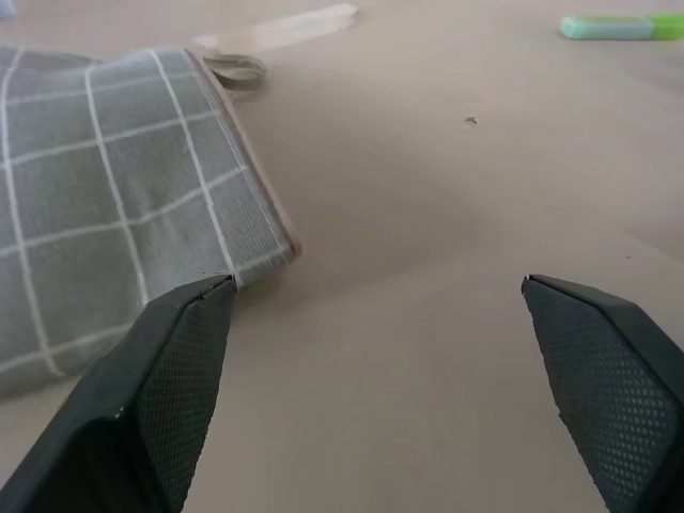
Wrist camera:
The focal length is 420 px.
The point at [99, 167] vs the point at [249, 99]: is the first one farther from the camera? True or false?
=> False
The point at [615, 423] vs the point at [174, 217]: is the first one farther from the camera? True or false?
=> False
The point at [47, 153] vs the point at [140, 398]: is the first one farther from the camera? True or false?
=> True
What's the depth of the point at [257, 245] in this frame (meters)?
=> 0.15m
